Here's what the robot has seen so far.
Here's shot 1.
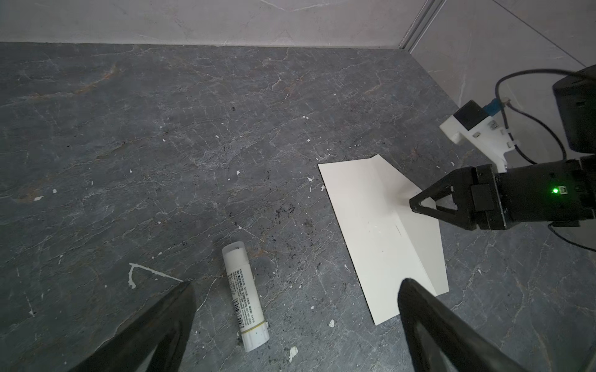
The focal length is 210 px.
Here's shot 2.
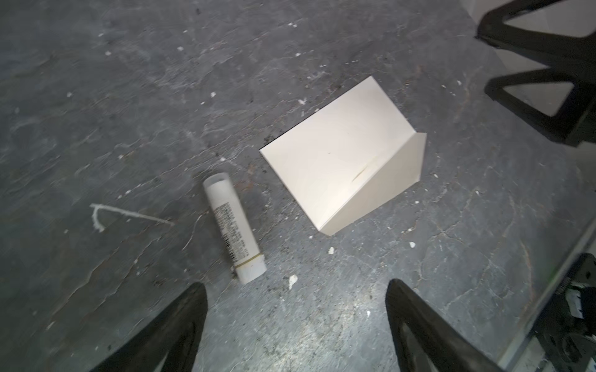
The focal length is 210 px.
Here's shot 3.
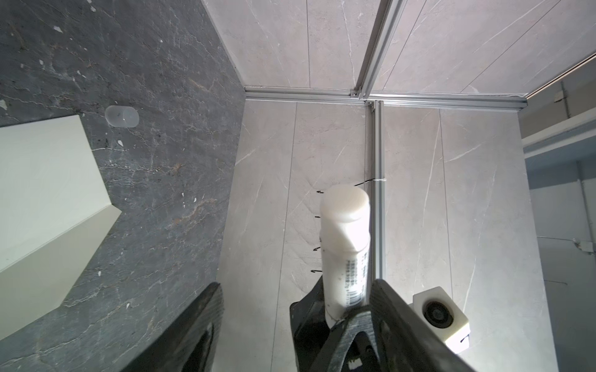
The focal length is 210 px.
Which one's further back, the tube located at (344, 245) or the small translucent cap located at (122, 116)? Of the tube located at (344, 245) and the small translucent cap located at (122, 116), the one sitting further away is the small translucent cap.
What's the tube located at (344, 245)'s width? The width of the tube located at (344, 245) is 23mm.
